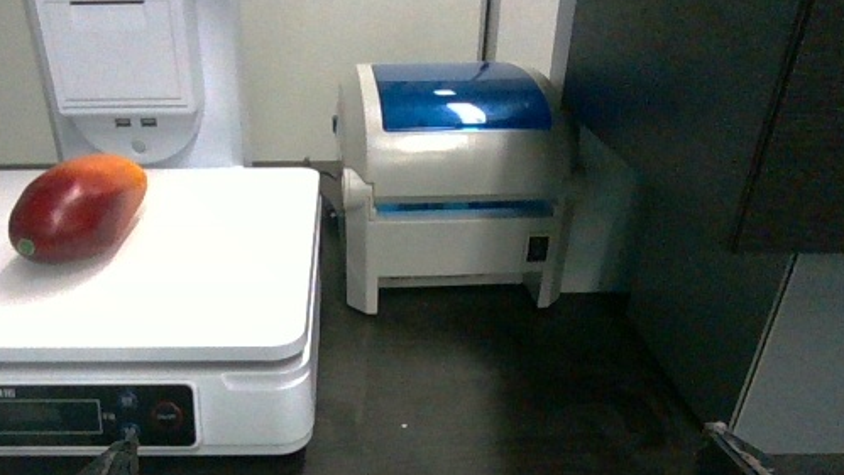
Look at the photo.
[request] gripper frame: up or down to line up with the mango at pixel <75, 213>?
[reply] It's down.
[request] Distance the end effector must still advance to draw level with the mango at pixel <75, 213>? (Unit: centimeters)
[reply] Approx. 30.0 centimeters.
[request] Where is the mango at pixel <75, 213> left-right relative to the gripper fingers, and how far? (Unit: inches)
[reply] It's 6.9 inches left.
